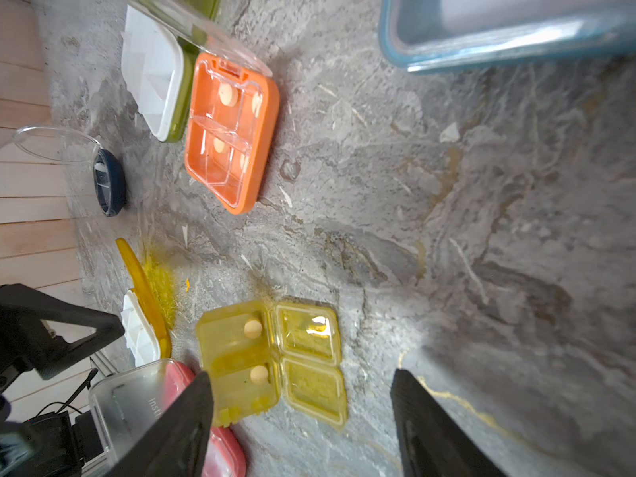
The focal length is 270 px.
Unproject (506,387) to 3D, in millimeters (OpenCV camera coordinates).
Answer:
(64, 47, 95)

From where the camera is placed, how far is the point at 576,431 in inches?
3.35

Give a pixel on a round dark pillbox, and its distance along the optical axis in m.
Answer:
[109, 181], 0.287 m

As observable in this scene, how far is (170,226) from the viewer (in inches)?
9.48

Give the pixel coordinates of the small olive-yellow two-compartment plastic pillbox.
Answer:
[270,359]

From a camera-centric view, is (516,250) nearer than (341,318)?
Yes

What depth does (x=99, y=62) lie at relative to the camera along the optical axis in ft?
1.00

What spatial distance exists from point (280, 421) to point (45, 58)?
0.76m

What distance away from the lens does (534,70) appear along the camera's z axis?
0.259ft

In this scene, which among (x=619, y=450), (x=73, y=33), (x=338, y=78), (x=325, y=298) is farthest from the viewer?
(x=73, y=33)

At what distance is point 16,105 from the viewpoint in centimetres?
52.0

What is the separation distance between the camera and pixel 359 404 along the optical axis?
13.4 centimetres

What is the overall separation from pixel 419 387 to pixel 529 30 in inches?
3.67

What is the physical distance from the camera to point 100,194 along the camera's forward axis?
1.029 ft

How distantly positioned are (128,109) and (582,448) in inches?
14.91

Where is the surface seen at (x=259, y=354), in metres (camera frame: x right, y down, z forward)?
(-0.035, 0.064, 0.157)

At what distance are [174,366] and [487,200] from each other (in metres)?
0.27

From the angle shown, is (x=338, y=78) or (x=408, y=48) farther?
(x=338, y=78)

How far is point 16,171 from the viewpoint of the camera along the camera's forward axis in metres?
0.52
